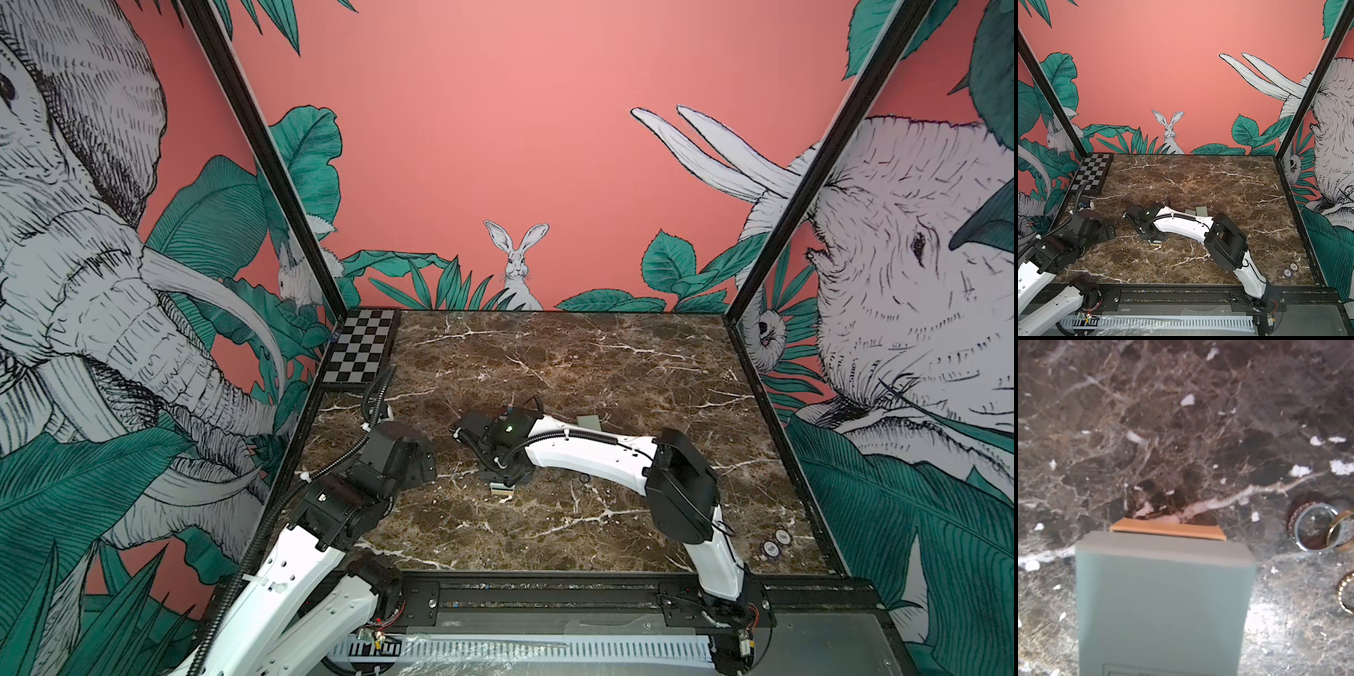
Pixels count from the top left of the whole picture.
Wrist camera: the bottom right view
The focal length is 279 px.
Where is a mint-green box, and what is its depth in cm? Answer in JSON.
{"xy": [1162, 618], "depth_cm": 8.1}
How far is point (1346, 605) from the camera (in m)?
0.139
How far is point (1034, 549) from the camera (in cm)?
14.9
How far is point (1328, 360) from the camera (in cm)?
11.9
